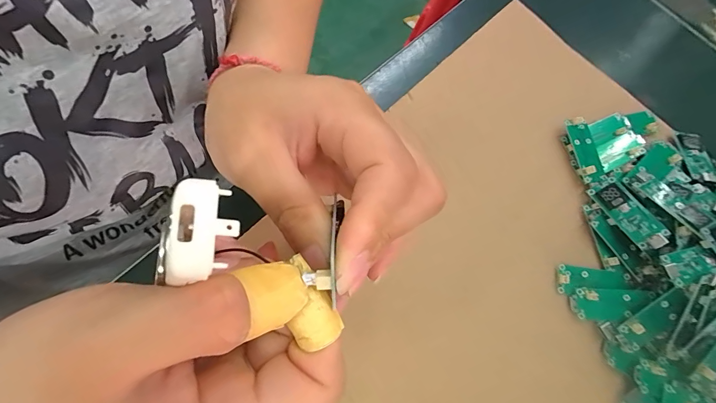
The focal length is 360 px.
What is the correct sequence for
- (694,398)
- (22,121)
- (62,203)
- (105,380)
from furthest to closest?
(694,398) > (62,203) > (22,121) > (105,380)

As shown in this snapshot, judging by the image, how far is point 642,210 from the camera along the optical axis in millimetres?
231

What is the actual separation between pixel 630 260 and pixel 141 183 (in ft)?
0.99

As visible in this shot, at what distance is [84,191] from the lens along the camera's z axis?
0.17m

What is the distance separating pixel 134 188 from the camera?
0.19m

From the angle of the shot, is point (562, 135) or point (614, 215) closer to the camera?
point (614, 215)

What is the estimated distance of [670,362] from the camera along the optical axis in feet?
0.71

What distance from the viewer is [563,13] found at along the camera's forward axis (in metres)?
0.36

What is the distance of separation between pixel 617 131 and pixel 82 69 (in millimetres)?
321

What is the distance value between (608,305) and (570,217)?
0.06 m

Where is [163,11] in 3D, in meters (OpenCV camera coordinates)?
(-0.084, -0.081, 0.155)

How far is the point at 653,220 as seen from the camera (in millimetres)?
227

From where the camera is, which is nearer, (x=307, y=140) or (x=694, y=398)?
(x=307, y=140)

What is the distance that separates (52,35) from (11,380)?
0.12 metres

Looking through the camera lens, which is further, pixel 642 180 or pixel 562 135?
pixel 562 135

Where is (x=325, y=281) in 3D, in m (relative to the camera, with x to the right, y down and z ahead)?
(-0.010, 0.024, 0.109)

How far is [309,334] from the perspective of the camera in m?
0.11

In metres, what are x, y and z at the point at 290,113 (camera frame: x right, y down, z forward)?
(-0.024, -0.032, 0.130)

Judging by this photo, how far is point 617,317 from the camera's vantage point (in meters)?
0.22

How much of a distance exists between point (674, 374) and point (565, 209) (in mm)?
111

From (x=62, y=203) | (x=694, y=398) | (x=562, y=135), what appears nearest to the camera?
(x=62, y=203)

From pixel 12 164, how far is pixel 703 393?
0.37 m

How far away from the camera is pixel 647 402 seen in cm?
21.1
